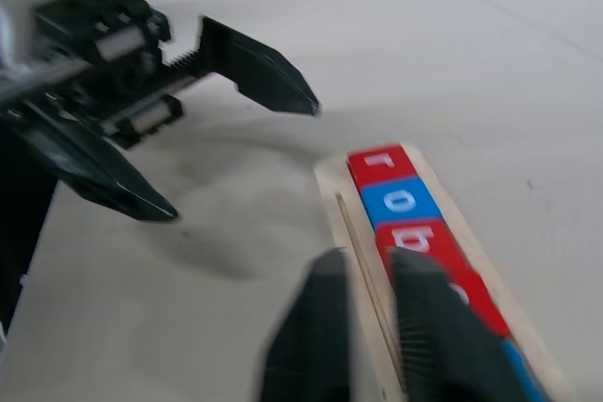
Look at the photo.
With sorted(objs, key=lambda o: -o.x), would the blue block at pixel [397, 200] appear before or after a detection at the image's centre column? Format: JSON
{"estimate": "before"}
When the blue block at pixel [397, 200] is dragged toward the photo's centre, which side of it leads, right or left? Format: JSON
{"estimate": "left"}
